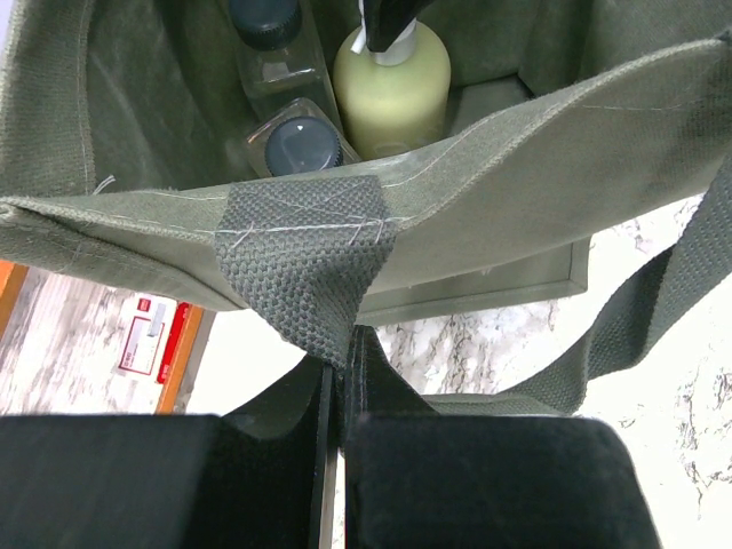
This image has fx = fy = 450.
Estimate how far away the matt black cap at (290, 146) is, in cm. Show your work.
True size ≈ 3.4 cm
Edge pixels: (265, 150), (337, 139)
Size in pixels = √((337 − 265)² + (150 − 139)²) = 73 px
Depth = focal length × true size / size in pixels = 450 × 3.4 / 73 = 21.0 cm
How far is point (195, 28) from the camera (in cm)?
24.1
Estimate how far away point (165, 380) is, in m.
0.35
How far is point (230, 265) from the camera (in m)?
0.09
